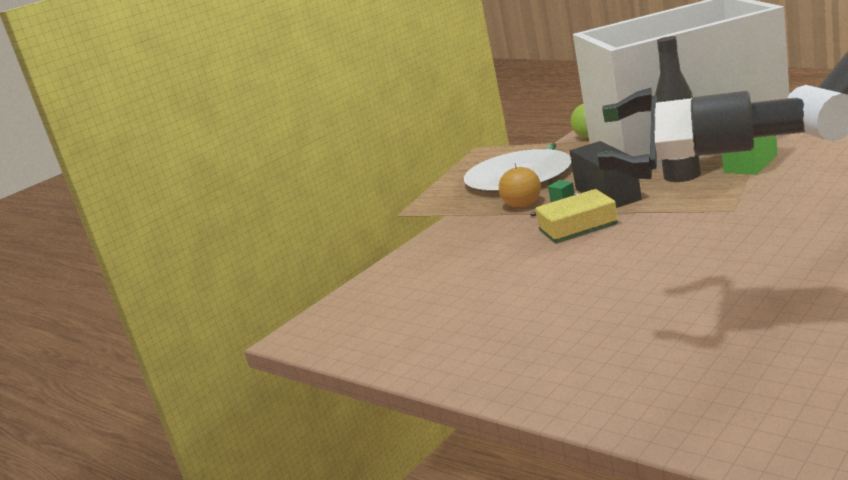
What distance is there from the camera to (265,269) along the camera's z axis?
1.63 metres

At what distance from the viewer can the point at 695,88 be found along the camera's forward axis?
149.6 cm

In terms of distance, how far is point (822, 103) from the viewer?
0.94 metres

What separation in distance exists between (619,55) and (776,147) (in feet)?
0.99

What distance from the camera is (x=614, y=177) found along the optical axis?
1399mm

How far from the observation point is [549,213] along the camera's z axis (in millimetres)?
1357

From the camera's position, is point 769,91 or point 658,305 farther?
point 769,91

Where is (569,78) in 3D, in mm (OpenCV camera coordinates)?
(796, -883, 4877)

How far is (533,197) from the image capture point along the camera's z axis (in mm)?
1484

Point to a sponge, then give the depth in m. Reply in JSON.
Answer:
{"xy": [576, 216], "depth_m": 1.339}

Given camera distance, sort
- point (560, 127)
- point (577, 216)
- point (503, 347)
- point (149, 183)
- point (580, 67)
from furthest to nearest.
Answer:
point (560, 127) → point (580, 67) → point (149, 183) → point (577, 216) → point (503, 347)

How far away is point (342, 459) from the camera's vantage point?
1.83m

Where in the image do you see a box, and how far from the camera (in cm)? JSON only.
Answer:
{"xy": [602, 180], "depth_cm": 140.3}

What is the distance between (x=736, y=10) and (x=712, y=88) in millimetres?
205

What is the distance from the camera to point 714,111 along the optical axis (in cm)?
98.3

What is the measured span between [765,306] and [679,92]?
46.6 centimetres

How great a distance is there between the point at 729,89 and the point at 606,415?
793mm

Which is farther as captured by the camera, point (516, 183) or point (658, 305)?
point (516, 183)

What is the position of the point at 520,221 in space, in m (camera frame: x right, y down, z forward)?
(0.158, -0.030, 1.458)
